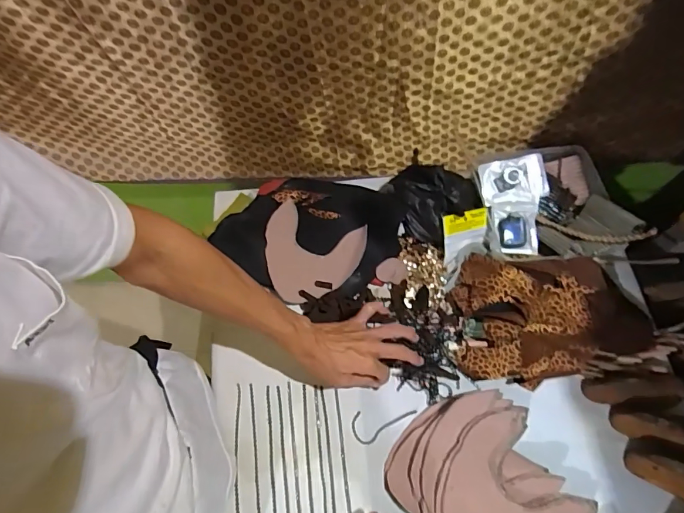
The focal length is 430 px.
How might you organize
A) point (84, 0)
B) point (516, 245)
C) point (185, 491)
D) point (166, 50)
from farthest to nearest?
1. point (516, 245)
2. point (166, 50)
3. point (84, 0)
4. point (185, 491)

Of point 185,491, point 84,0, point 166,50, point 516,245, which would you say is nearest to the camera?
point 185,491

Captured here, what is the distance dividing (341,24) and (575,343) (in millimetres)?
538

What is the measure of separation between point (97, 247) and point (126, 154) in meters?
0.611

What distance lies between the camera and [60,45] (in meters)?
0.586

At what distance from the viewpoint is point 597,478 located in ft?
2.020

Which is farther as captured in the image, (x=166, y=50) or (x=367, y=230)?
(x=367, y=230)

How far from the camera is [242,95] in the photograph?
2.332 ft

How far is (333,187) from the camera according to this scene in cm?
76.5

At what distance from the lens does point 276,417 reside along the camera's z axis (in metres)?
0.627

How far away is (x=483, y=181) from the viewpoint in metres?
0.729

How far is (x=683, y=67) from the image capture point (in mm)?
706

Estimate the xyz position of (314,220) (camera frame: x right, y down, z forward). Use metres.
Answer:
(-0.050, -0.062, 0.746)

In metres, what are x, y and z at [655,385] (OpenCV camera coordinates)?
(0.429, 0.178, 0.622)

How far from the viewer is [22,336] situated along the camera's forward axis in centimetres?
21.9

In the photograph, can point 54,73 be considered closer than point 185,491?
No

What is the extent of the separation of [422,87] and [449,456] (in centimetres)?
56.4

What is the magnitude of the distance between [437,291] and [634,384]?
0.940ft

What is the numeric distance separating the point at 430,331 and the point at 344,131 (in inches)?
15.75

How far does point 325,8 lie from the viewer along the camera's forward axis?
1.899 ft

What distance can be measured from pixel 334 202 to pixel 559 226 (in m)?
0.365

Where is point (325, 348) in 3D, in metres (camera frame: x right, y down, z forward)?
(-0.022, 0.119, 0.550)

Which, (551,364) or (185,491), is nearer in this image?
(185,491)
